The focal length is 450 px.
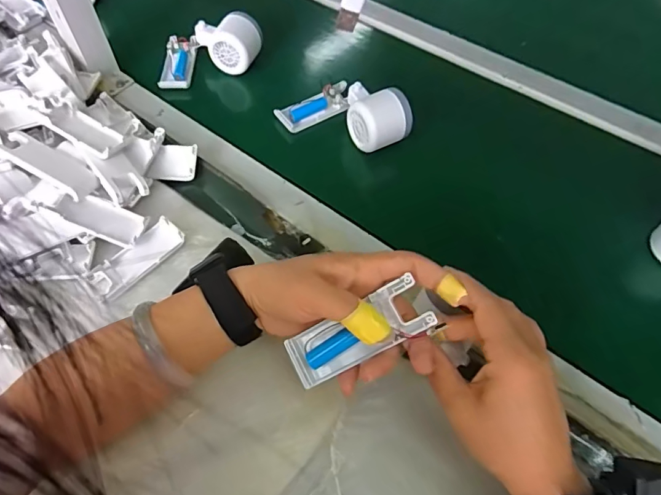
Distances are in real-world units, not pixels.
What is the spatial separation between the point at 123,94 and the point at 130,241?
25.2 cm

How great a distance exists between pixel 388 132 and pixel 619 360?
33.9cm

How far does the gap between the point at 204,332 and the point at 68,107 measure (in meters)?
0.329

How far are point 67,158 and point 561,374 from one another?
1.698 ft

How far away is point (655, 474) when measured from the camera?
0.903ft

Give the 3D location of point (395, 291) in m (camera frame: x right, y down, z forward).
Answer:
(0.044, 0.031, 0.313)

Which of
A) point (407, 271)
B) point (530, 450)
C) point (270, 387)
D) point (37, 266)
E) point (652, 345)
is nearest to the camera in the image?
point (530, 450)

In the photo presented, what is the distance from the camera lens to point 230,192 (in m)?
0.492

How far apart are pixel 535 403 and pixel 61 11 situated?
2.024 feet

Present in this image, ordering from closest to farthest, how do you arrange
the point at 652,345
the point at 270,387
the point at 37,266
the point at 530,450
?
the point at 530,450, the point at 270,387, the point at 37,266, the point at 652,345

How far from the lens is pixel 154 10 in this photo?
841 mm

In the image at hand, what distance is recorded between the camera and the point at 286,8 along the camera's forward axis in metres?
0.732

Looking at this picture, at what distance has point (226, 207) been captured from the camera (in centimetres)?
48.6

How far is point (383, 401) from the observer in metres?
0.372

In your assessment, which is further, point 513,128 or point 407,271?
point 513,128

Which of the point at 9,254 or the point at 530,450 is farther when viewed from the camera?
the point at 9,254

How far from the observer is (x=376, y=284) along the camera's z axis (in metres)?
0.314

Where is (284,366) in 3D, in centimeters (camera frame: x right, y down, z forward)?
(-4.1, 10.3, 38.0)

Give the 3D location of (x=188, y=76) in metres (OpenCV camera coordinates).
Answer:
(-0.192, -0.227, 0.607)

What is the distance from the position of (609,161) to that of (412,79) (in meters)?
0.263

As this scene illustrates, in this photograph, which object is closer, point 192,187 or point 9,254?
point 9,254

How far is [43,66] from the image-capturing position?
540mm

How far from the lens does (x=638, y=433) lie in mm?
375
